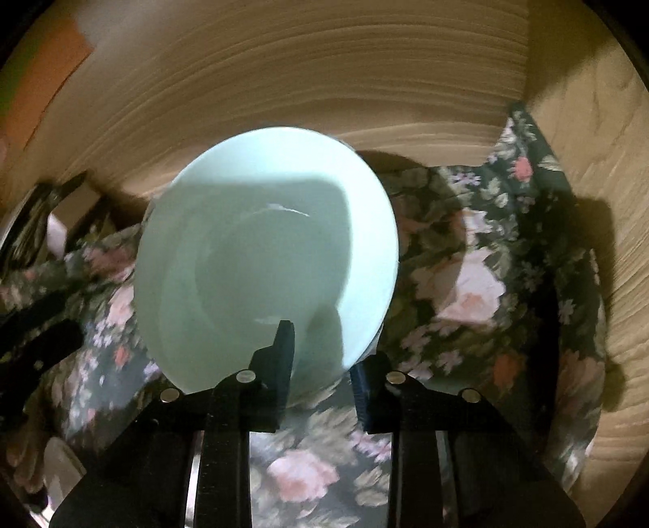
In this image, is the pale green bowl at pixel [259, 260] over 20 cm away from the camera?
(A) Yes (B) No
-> B
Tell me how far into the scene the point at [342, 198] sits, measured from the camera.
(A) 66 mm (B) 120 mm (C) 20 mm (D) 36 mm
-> B
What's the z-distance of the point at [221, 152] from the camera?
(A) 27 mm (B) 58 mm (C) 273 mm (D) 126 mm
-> D
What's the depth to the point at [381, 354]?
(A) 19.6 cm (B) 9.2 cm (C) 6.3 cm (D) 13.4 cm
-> B
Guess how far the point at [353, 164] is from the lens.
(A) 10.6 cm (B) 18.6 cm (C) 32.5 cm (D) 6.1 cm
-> A
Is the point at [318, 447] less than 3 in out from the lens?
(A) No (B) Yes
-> A
